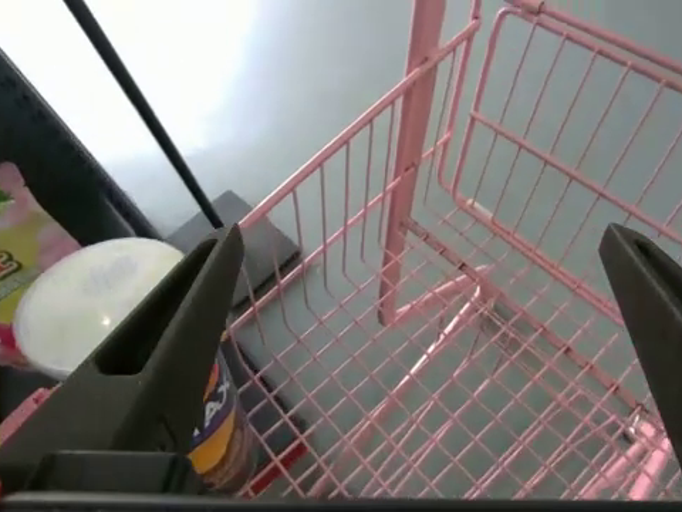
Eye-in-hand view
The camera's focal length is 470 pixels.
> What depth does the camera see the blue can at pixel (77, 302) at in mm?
Approximately 206 mm.
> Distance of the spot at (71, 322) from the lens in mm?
Approximately 200 mm.
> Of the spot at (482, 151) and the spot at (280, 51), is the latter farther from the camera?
Yes.
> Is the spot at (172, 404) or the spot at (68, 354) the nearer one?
The spot at (172, 404).
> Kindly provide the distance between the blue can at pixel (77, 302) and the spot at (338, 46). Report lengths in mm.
Approximately 1653 mm.
